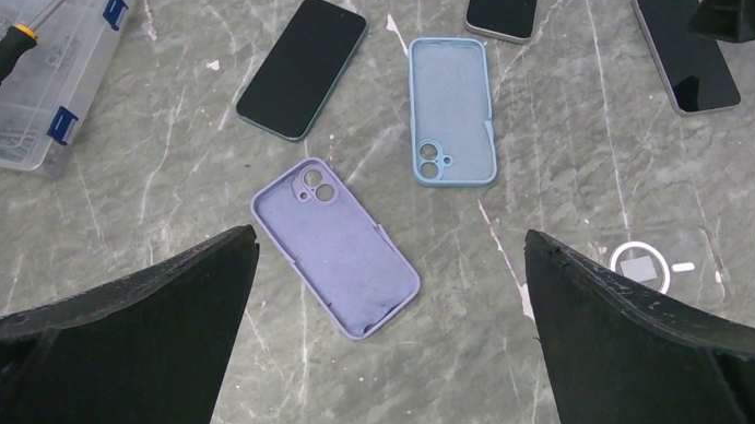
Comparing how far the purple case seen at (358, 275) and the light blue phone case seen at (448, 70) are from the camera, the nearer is the purple case.
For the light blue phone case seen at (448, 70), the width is 0.076 metres.
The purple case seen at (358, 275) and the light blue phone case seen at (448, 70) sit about 0.216 metres from each other.
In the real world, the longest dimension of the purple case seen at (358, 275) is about 0.156 metres.
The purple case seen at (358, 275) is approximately 0.076 metres in width.
